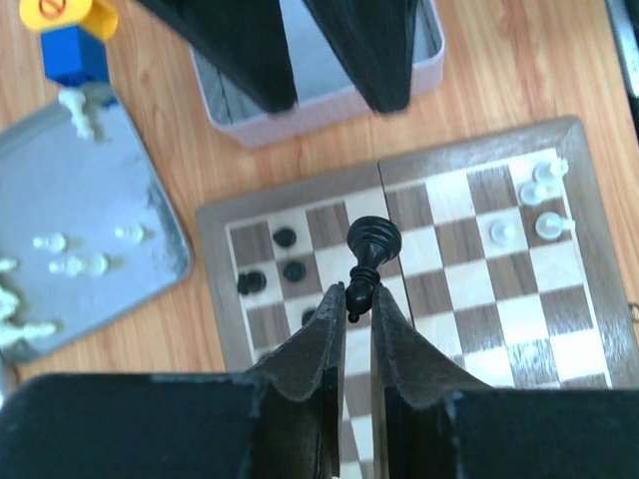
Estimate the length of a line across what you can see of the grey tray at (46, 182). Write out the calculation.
True size: about 18.9 cm
Opposite edges: (15, 125), (107, 322)
Size in the image = sqrt((107 - 15)^2 + (322 - 125)^2) = 217 px
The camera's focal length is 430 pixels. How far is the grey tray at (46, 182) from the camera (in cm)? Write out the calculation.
Depth = focal length * true size / size in the image = 430 * 18.9 / 217 = 37.5 cm
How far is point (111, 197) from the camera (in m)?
0.360
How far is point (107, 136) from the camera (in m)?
0.363
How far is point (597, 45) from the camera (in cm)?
32.0
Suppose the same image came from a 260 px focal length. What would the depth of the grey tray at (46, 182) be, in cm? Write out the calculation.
Depth = focal length * true size / size in the image = 260 * 18.9 / 217 = 22.6 cm
